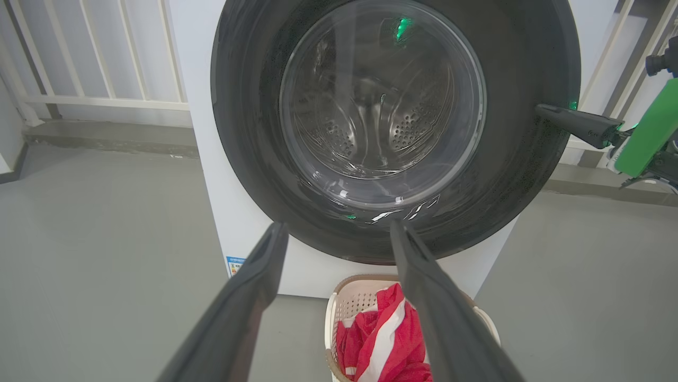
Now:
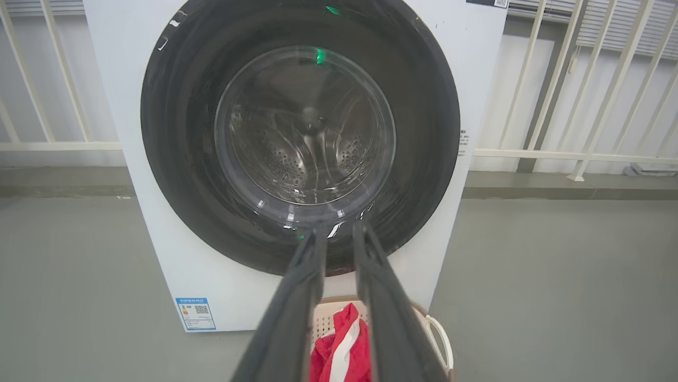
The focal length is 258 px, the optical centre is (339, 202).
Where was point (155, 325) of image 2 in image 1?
[205, 279]
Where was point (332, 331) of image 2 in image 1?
[374, 308]
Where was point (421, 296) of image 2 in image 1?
[470, 286]
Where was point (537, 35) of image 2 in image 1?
[629, 10]
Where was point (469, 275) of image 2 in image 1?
[514, 269]
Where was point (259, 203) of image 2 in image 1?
[314, 174]
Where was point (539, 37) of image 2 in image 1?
[631, 12]
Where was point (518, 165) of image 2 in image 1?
[581, 158]
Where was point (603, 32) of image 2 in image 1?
out of view
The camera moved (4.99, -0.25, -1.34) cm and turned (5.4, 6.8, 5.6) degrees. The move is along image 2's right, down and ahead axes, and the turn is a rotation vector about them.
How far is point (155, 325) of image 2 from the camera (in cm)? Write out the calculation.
In image 1: (205, 279)
Lens distortion: too large to triangulate
Estimated depth ≈ 59.0 cm
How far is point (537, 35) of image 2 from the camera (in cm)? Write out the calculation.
In image 1: (629, 10)
Lens distortion: too large to triangulate
Estimated depth ≈ 116.5 cm
